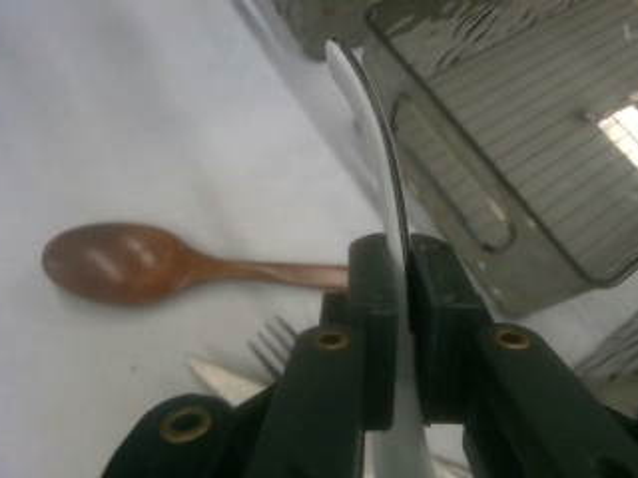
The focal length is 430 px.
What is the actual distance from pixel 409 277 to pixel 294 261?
14.3cm

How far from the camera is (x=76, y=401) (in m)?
0.20

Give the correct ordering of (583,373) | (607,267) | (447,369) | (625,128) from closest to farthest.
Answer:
(447,369), (583,373), (607,267), (625,128)

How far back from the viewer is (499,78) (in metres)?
0.27

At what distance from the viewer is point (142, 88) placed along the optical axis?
0.27 m

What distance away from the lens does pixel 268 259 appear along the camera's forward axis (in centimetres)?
22.9

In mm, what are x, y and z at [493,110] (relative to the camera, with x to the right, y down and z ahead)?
(109, -80, 262)

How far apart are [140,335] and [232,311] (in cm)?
4.4

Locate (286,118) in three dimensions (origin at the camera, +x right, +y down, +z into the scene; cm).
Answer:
(-1.9, -7.1, 26.0)

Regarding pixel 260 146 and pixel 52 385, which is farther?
pixel 260 146

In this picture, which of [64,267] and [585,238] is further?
[585,238]

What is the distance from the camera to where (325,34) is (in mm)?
257

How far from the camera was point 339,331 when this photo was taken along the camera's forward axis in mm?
70

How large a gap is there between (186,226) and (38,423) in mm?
108

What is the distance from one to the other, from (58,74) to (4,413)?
0.19 m

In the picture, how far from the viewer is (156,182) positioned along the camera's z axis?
9.61 inches

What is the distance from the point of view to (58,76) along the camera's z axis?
0.880ft

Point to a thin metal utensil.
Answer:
(375, 130)
